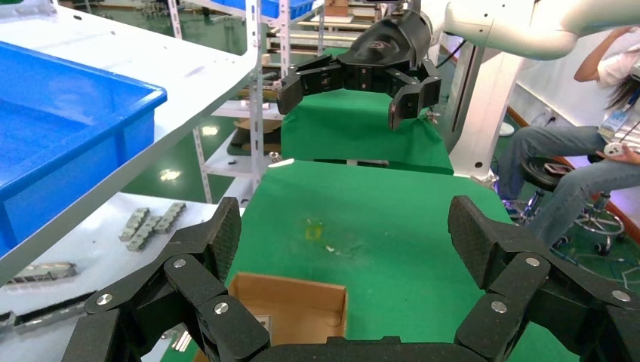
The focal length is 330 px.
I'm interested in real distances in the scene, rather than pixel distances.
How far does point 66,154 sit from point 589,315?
1.097 ft

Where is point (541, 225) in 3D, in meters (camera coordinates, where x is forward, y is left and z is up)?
(1.625, -1.101, -0.200)

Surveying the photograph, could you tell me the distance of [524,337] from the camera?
0.501m

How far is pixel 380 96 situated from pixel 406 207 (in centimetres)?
81.7

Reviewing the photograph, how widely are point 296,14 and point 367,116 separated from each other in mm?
455

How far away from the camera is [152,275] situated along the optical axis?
103 millimetres

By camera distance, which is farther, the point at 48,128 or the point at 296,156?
the point at 296,156

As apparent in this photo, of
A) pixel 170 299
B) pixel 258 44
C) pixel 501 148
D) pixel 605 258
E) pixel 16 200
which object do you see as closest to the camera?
pixel 170 299

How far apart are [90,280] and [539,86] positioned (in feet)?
11.560

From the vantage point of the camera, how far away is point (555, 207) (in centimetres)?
154.9

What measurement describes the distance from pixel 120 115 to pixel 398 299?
0.477m

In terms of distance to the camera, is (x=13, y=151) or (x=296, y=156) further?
(x=296, y=156)

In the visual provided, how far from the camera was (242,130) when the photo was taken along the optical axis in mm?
1955

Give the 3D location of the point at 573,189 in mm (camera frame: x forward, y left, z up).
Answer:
(1474, -1147, -21)

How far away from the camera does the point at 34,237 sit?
25.1 cm

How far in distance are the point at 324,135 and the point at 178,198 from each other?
1.145m

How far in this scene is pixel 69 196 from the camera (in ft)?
0.921

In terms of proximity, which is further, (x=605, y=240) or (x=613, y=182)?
(x=605, y=240)

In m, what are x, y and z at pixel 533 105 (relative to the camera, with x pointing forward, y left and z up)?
(3.029, -1.975, 0.744)

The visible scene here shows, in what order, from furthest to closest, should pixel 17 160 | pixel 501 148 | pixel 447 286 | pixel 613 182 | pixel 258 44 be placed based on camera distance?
pixel 501 148 > pixel 613 182 > pixel 258 44 > pixel 447 286 > pixel 17 160

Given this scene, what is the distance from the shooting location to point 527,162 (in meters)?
1.745

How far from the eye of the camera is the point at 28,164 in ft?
0.783

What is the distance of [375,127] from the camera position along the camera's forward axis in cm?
134.0
